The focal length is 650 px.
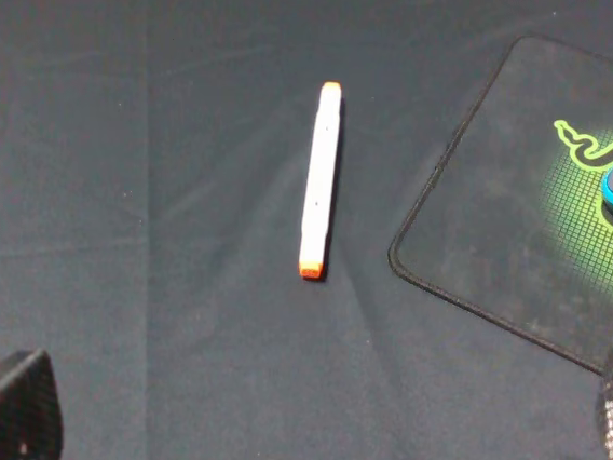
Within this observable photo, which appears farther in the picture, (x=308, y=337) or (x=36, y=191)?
(x=36, y=191)

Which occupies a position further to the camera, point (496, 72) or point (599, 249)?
point (496, 72)

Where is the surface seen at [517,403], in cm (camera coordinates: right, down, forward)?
(11.3, 9.2, 35.3)

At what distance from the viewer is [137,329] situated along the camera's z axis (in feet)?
1.215

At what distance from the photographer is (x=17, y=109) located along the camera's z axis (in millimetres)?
458

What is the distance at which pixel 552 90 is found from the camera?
0.477m

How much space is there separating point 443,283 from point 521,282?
0.047 metres

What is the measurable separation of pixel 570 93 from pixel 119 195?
1.060 feet

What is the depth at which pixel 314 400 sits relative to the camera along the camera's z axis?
1.150 feet

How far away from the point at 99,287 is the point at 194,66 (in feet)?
0.617

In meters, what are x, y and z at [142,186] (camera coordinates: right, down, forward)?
(-0.106, -0.028, 0.425)

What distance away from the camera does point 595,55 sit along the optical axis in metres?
0.497

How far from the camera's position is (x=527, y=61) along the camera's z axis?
49.2 cm

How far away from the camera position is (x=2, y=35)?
0.497 meters

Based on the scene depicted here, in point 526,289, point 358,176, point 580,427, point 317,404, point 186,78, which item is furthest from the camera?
point 186,78

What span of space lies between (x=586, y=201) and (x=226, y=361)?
0.250 metres

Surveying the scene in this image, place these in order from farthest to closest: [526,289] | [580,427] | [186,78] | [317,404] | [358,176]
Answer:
[186,78] > [358,176] > [526,289] > [317,404] > [580,427]

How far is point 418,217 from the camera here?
16.34 inches

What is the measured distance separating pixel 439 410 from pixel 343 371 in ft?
0.178

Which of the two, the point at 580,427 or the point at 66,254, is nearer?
the point at 580,427

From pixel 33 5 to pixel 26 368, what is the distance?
0.489m

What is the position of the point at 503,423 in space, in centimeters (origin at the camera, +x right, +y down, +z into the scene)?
(10.3, 10.2, 34.7)

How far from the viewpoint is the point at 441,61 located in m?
0.492
